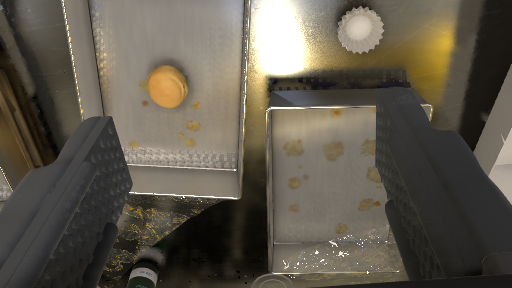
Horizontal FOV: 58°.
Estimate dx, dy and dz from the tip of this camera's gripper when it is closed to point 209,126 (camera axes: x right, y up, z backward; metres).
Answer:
(-0.053, 0.020, -0.406)

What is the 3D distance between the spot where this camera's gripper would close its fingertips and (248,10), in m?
0.304

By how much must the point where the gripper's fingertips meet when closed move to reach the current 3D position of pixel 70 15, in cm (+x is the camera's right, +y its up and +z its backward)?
(-17.6, 12.2, -29.2)

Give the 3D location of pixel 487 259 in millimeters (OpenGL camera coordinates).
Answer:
(39, -20, -78)

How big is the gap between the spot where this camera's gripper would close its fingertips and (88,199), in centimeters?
5.4

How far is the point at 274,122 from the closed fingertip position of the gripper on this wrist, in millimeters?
403

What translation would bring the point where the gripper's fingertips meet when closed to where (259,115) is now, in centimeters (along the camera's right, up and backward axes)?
(0.7, 3.3, -39.8)

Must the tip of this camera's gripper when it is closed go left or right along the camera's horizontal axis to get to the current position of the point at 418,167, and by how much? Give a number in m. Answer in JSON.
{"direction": "right", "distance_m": 0.040}

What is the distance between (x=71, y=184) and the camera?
0.117 meters

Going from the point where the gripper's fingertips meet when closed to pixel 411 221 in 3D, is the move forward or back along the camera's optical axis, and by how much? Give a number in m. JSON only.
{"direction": "back", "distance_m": 0.039}

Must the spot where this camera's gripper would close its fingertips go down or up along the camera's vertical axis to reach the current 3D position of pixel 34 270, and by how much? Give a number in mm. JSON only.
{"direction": "down", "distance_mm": 27}

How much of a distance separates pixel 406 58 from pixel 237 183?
245mm

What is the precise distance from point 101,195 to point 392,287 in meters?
0.094

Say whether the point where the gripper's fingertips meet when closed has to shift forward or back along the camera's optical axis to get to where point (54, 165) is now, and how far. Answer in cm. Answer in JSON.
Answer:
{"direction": "back", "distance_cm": 3.0}

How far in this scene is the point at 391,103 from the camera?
0.438ft

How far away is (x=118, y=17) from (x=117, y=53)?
0.041 m

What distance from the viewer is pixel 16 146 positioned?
542mm

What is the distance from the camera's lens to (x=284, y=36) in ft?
1.638

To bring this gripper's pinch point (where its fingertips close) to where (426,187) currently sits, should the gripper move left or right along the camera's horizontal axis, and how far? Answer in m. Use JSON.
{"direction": "right", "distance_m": 0.040}

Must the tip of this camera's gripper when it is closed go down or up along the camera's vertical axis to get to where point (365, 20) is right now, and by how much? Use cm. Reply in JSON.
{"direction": "up", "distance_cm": 12.5}
